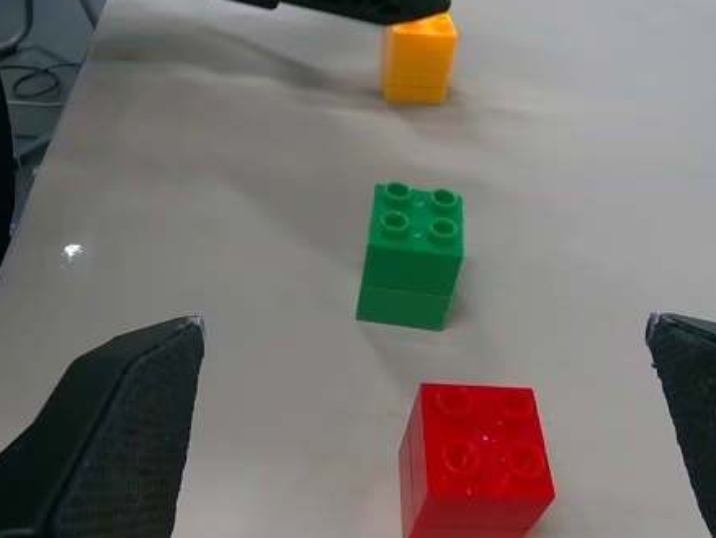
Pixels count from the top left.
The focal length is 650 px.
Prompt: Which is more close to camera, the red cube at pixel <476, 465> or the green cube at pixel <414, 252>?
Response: The red cube

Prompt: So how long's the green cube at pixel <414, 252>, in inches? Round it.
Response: 2 inches

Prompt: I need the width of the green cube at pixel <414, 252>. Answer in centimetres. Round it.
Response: 3 centimetres

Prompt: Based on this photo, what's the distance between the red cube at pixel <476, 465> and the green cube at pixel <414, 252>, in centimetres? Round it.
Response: 7 centimetres

